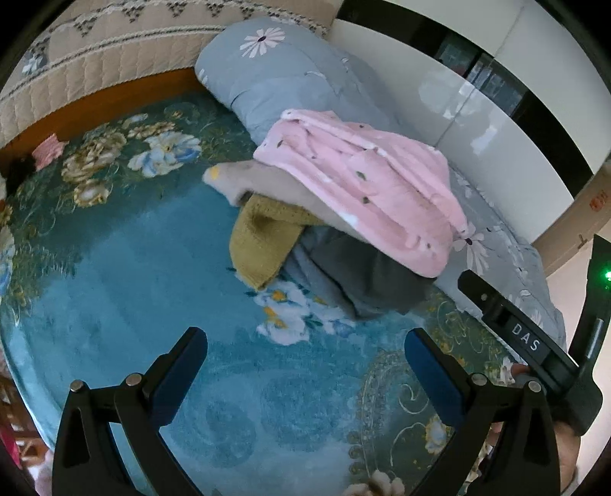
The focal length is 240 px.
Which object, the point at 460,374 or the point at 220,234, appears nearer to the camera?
the point at 460,374

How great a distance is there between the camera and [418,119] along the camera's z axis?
1.19 meters

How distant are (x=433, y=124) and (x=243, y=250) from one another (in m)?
1.50

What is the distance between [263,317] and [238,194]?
0.21 m

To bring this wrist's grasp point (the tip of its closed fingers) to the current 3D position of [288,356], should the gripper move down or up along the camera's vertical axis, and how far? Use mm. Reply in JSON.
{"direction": "down", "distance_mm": 99}

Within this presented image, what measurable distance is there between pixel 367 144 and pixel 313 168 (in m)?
0.09

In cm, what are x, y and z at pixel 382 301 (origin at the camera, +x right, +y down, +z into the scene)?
(11.7, 6.0, 33.6)

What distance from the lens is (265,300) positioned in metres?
0.35

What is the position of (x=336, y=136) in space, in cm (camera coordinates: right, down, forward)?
(5.3, -20.8, 34.8)

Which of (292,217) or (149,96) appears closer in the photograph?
(292,217)

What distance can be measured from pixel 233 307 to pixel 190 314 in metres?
0.07

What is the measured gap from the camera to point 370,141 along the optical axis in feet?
1.03

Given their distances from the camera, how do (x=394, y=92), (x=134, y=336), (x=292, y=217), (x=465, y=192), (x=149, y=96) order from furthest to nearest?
(x=394, y=92) → (x=465, y=192) → (x=149, y=96) → (x=292, y=217) → (x=134, y=336)

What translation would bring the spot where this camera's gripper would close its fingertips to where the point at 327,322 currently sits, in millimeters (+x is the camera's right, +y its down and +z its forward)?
(36, 61, 232)

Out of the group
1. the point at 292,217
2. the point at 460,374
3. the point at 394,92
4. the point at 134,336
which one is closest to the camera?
the point at 460,374

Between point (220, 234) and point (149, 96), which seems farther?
point (149, 96)

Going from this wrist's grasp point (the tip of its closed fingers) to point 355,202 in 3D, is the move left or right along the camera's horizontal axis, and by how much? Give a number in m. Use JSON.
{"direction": "right", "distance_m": 0.074}

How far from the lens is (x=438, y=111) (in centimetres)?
107.3

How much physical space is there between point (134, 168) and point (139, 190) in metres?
0.10

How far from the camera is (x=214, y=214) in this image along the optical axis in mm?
410

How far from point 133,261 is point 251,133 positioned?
18.19 inches

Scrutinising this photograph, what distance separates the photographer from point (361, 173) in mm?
300

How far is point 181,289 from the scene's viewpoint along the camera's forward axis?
316mm

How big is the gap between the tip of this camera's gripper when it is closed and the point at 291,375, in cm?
20.9

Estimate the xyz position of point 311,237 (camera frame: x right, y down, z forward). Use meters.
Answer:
(0.012, -0.040, 0.388)

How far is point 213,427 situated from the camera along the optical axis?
224 mm

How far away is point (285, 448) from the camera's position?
0.770 ft
